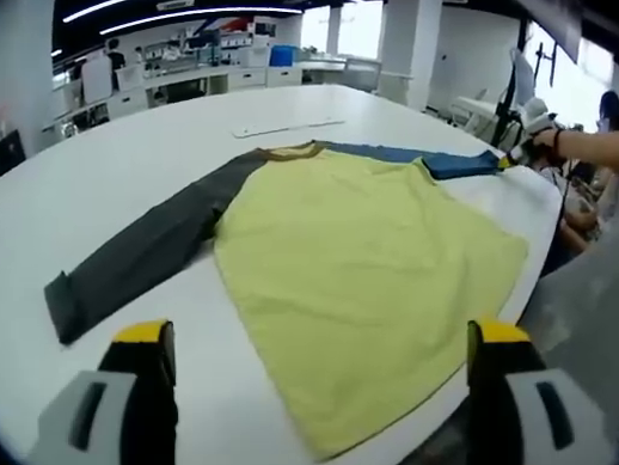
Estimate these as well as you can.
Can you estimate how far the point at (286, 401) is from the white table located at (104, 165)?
approximately 0.61 m
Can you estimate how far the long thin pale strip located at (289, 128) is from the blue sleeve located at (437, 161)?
approximately 0.35 m
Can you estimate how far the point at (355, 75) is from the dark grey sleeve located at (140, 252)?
approximately 2.91 m
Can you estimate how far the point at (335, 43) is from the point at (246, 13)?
approximately 2.39 m
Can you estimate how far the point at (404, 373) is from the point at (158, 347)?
approximately 0.17 m
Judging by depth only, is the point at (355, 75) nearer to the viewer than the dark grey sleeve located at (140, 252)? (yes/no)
no
